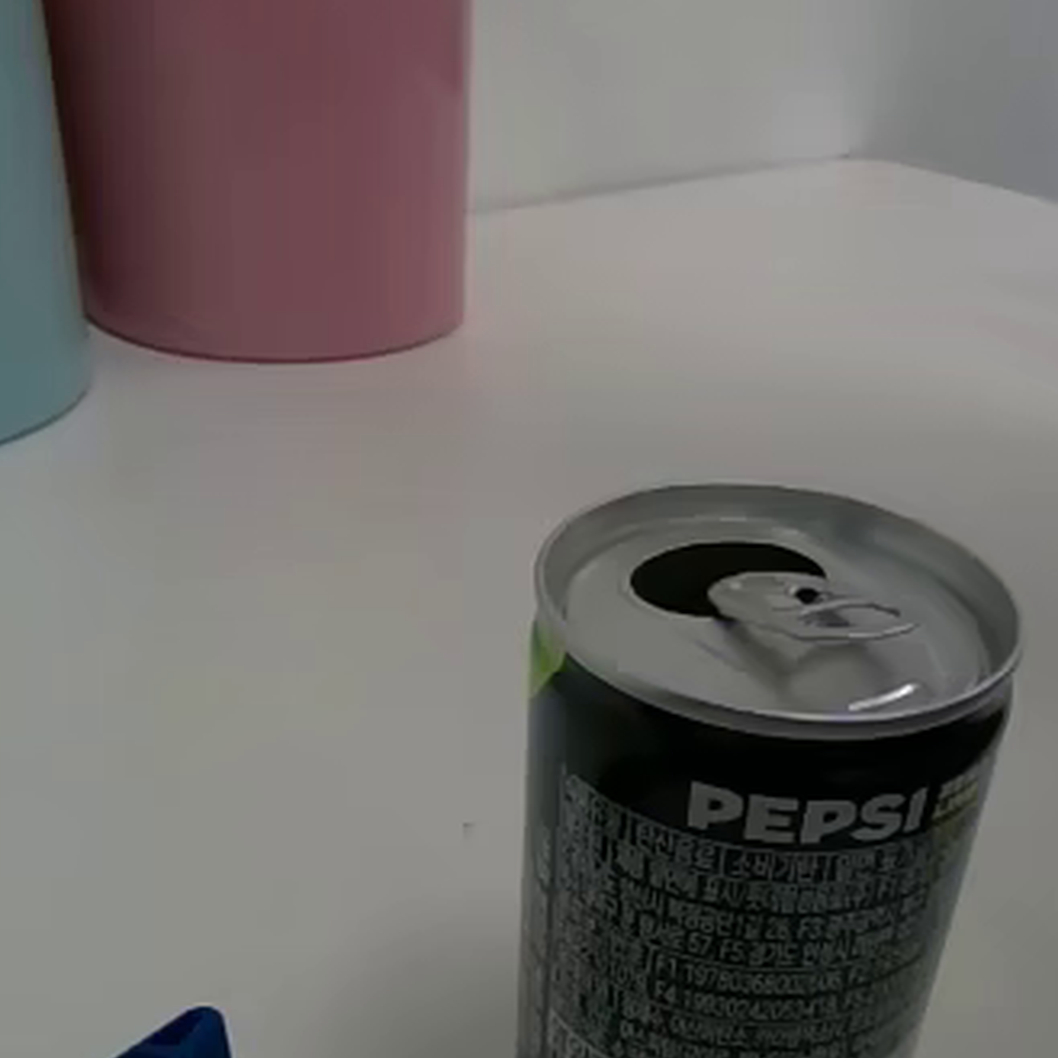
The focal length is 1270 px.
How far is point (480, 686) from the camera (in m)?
0.302
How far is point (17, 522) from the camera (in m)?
0.348
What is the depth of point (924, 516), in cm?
41.4
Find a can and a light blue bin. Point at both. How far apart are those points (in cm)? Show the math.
Can: pixel (754, 789), depth: about 12.0 cm
Light blue bin: pixel (14, 319), depth: about 37.8 cm
Difference across the image: about 24.6 cm
Depth difference = 37.8 - 12.0 = 25.8 cm
Straight-line distance = sqrt(difference across the image^2 + depth difference^2) = sqrt(24.6^2 + 25.8^2) = 35.6 cm
